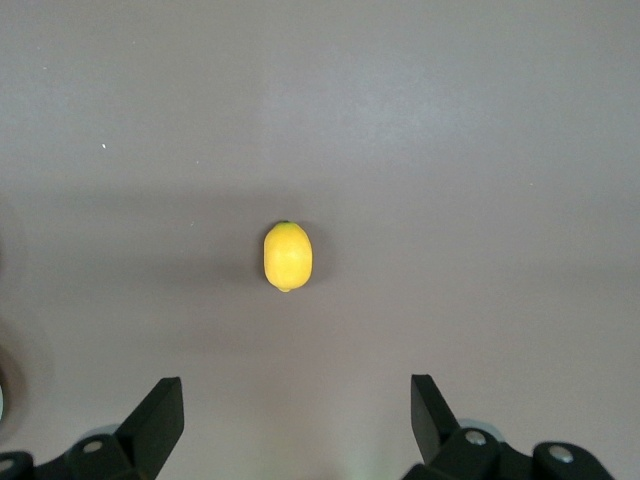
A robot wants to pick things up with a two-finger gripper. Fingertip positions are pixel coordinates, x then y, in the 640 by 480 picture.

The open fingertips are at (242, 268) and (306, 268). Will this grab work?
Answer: No

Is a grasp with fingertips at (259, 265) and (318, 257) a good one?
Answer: Yes

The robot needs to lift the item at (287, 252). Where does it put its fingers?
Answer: [[257, 256], [319, 256]]

